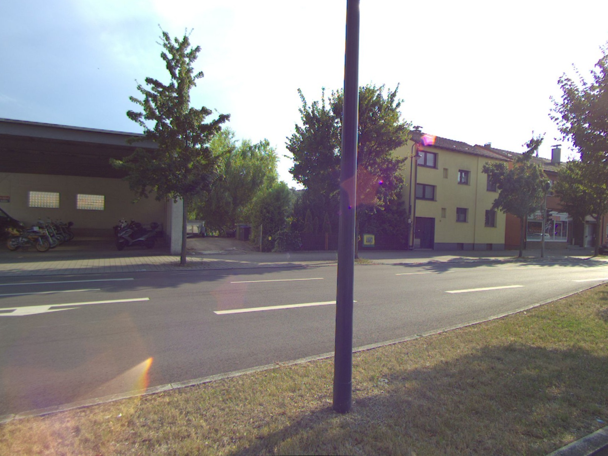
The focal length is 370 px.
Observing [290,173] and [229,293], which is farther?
[290,173]

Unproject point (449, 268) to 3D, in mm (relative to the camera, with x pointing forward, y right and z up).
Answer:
(14673, 5783, -1526)

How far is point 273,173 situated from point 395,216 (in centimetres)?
900

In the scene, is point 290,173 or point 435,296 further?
point 290,173

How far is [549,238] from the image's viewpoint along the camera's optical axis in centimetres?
3415

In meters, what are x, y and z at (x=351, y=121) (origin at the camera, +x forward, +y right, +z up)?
(2.66, 0.34, 0.73)

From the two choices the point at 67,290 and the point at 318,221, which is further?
the point at 318,221

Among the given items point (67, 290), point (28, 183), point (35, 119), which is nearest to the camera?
point (67, 290)

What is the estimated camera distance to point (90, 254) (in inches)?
612

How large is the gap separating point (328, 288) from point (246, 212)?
796 inches

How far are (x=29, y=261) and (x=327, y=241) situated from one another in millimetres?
14504

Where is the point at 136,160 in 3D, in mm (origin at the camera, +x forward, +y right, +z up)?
(13633, -6009, 2334)

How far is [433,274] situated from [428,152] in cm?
1647

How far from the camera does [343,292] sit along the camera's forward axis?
8517mm

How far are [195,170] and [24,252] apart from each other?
26.7 feet

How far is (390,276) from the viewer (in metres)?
11.9

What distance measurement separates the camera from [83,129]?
52.1 feet

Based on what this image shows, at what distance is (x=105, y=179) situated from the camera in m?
33.2

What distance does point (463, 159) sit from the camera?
27.8 metres

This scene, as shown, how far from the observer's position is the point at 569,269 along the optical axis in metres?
15.1

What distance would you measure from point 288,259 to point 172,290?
797cm

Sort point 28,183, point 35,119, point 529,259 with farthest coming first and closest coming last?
1. point 28,183
2. point 529,259
3. point 35,119

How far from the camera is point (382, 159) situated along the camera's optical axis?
59.9 ft
